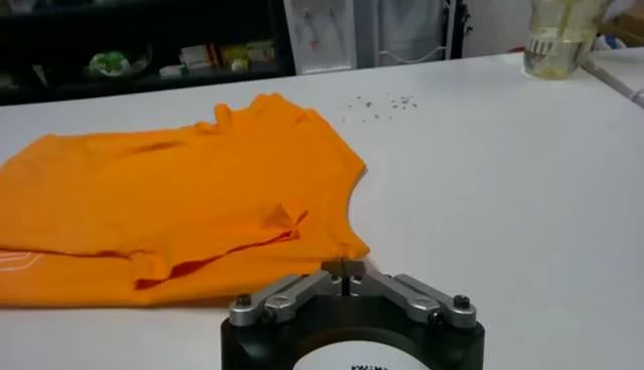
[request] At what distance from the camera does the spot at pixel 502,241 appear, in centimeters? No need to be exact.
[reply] Roughly 28 cm.
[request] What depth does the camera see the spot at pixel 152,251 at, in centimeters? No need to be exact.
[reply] Depth: 32 cm.
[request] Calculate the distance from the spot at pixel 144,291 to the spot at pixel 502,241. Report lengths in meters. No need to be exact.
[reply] My estimate is 0.31 m.
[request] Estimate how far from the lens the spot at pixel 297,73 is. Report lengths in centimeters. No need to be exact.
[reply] It's roughly 161 cm from the lens.
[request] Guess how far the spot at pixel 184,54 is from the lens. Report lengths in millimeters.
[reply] Looks like 1819 mm.
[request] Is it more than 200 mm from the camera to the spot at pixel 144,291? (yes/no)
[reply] Yes
